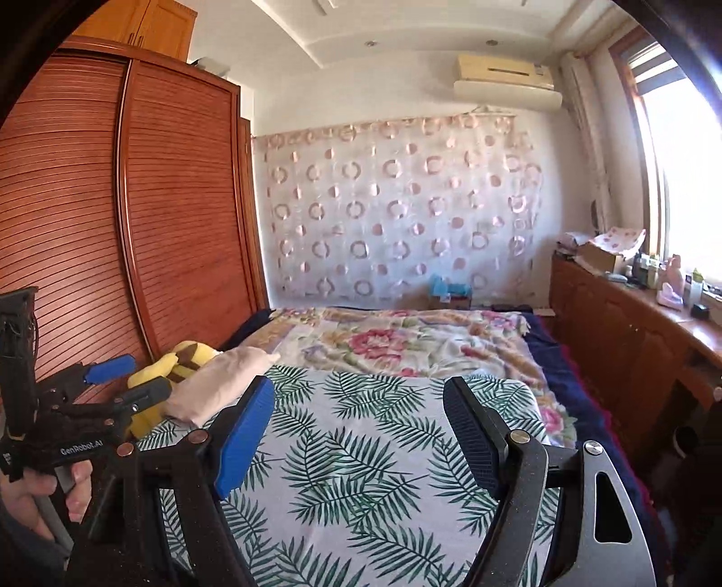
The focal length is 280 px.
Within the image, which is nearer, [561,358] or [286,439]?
[286,439]

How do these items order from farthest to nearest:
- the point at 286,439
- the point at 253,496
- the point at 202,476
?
1. the point at 286,439
2. the point at 253,496
3. the point at 202,476

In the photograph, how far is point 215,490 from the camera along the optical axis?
61 mm

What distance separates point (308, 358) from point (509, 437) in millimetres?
1093

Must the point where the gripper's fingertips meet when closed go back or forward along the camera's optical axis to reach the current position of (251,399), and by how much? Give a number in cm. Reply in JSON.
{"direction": "back", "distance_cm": 2.4}

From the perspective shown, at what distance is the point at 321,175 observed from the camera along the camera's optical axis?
201.4 cm

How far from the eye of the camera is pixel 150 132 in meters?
0.639

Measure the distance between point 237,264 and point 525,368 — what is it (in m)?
1.355

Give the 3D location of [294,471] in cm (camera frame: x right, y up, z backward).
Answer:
(-9.0, -22.1, -32.9)

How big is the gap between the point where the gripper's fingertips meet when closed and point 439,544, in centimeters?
24.1

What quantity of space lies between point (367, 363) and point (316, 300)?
138.7 centimetres

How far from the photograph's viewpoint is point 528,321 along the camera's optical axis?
1.280 metres

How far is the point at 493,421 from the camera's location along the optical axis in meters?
0.087

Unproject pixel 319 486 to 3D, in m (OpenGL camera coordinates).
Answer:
(-0.053, -0.226, -0.305)

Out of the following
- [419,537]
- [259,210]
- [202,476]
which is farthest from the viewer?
[259,210]

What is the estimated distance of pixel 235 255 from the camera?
4.194 feet

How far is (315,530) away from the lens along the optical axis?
0.240 metres

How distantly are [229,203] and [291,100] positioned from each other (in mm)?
1419

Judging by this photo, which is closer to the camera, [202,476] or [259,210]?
[202,476]

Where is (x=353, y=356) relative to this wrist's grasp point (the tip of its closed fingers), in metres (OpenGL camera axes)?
(-0.034, -0.159, -1.001)

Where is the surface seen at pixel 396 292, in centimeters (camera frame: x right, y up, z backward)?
(27.6, 12.0, -221.0)

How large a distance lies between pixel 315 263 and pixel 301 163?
83.8 cm

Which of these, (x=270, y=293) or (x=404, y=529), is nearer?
(x=404, y=529)

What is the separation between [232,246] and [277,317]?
45.5 centimetres

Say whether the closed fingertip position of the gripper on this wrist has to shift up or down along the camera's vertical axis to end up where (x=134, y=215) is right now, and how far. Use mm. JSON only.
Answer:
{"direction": "up", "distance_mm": 344}

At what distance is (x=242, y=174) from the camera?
125.5 centimetres

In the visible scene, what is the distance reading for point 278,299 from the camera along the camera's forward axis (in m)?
2.451
